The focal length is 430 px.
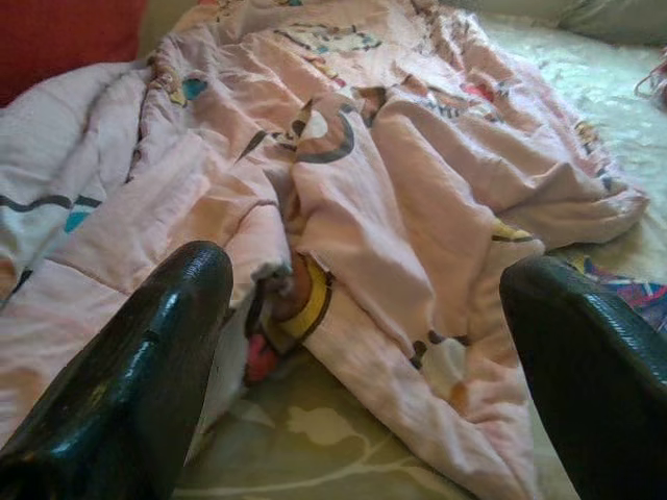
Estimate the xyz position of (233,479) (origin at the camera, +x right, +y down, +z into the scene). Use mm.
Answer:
(-58, 134, 241)

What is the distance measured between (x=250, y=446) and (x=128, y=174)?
10.45 inches

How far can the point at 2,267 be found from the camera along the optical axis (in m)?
0.259

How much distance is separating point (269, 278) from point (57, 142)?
233 millimetres

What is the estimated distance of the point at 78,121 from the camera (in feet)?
1.271

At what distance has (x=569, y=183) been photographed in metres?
0.409

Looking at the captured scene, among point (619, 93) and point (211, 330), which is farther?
point (619, 93)

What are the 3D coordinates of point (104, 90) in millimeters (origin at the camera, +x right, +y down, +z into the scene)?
(-258, -178, 470)

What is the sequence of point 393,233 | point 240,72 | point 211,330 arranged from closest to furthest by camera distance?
point 211,330
point 393,233
point 240,72

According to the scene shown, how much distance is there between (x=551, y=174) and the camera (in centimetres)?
40.0

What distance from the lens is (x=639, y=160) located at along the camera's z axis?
65.0 cm

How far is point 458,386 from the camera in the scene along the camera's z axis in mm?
280

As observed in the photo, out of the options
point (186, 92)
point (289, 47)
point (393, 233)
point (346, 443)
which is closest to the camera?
point (346, 443)

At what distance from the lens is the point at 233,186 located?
0.919ft

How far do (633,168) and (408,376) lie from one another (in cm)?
57.4

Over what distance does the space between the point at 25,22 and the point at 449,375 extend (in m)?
0.484

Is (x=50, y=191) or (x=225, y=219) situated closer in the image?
(x=225, y=219)

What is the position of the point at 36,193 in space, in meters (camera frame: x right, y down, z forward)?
(-0.215, -0.040, 0.302)

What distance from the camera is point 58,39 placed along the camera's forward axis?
43.8cm

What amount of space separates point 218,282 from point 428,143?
0.332 m

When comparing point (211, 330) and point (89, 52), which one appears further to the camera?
point (89, 52)

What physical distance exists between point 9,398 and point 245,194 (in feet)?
0.563

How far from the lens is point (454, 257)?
315mm
